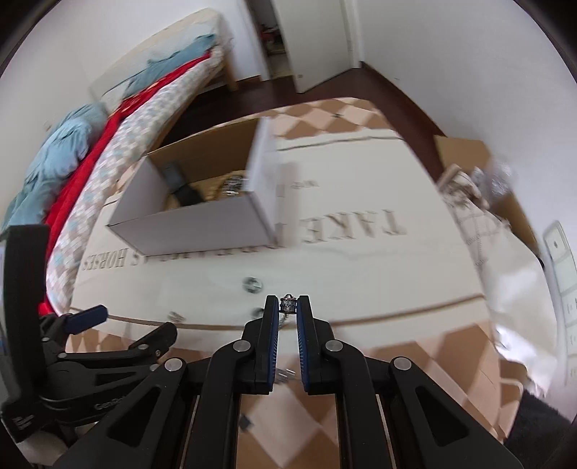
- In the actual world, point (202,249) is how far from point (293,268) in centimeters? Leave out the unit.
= 10.0
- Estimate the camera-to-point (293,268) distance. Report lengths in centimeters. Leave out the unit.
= 19.5
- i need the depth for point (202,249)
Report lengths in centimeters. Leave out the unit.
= 22.4
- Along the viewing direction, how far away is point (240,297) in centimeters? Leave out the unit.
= 19.2
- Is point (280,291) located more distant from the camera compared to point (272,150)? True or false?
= false
